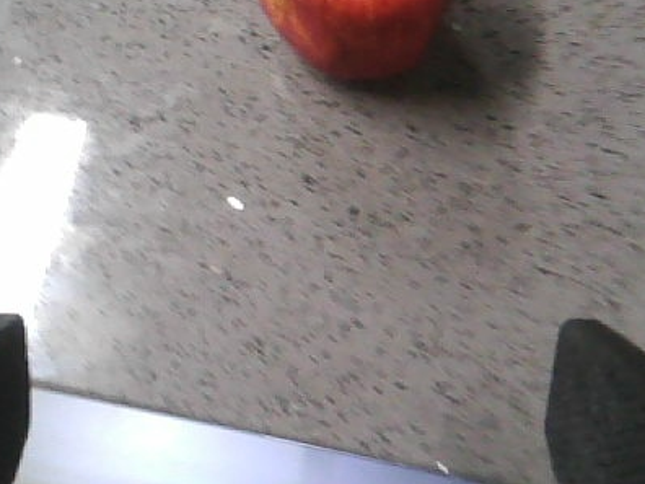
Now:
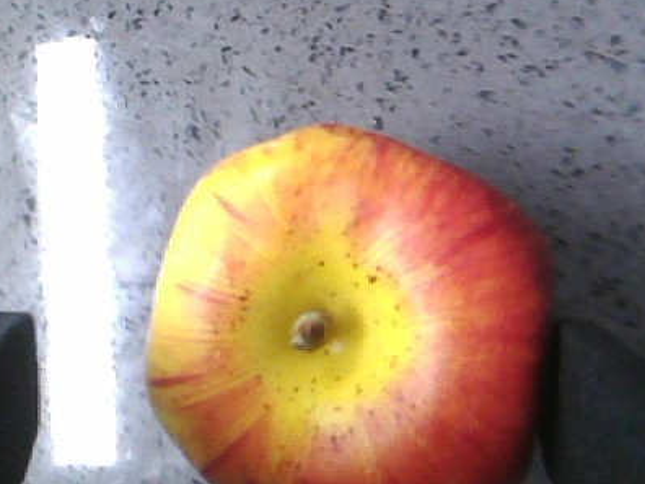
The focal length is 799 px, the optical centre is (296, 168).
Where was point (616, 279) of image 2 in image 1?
[488, 23]
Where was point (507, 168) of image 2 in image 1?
out of view
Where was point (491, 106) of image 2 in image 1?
out of view
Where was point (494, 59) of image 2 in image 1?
out of view
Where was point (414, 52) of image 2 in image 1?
out of view
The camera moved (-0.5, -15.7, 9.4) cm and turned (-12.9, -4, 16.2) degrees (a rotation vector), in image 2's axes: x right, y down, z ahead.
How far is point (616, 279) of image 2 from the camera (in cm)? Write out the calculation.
In image 1: (488, 23)
Lens distortion: small
Without the rotation = (488, 23) rotated by (12.9, 4, -16.2) degrees = (485, -239)
Shift in y = -239 - 279 = -518 px
Pixels from centre = -239 - 168 = -407 px
Depth = (focal length * move down - pixels from centre * move ahead) / shift = (799 * (-15.7) - (-407) * 9.4) / (-518) = (-12544.3 - (-3825.8)) / (-518) = -8718.5 / (-518) = 16.8 cm
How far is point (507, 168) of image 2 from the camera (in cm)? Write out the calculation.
In image 1: out of view, so can't triangulate
Estimated depth: about 17.7 cm
